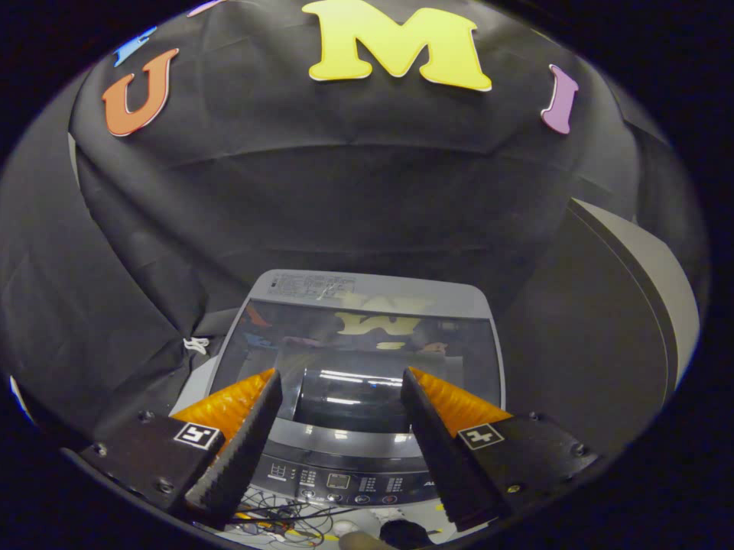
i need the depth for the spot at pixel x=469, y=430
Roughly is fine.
7cm
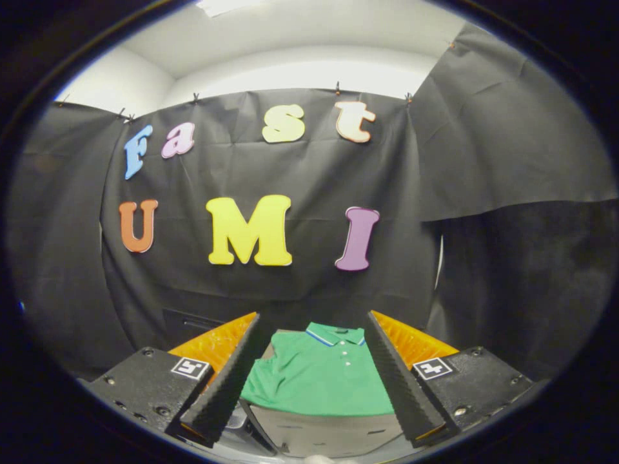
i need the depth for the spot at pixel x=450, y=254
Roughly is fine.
68cm
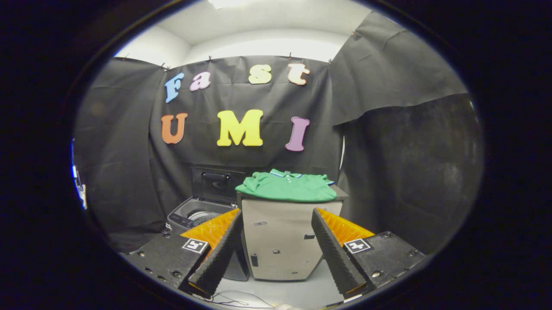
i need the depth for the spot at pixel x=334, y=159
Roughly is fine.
102cm
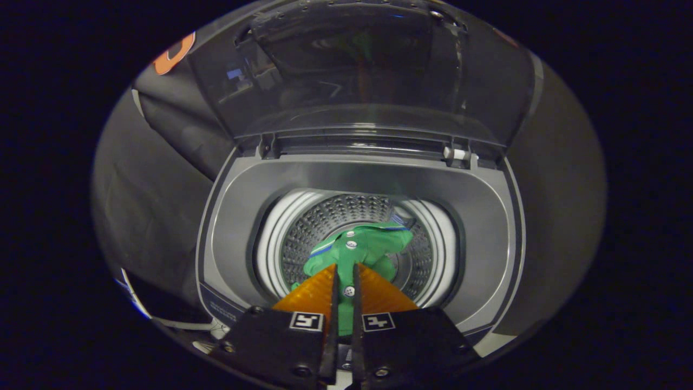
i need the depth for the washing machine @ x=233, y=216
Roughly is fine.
18cm
